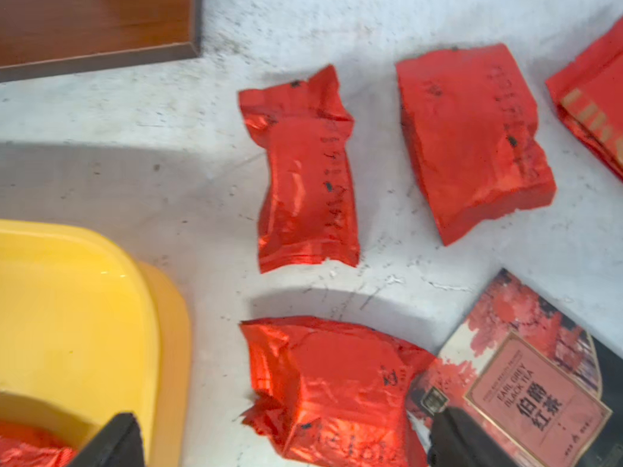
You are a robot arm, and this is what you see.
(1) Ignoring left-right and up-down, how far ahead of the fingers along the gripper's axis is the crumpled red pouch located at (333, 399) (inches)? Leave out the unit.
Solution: 2.4
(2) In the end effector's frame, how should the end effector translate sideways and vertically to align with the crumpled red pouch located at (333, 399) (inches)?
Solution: right by 0.8; down by 2.6
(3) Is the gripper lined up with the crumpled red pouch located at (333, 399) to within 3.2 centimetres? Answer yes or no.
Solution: No
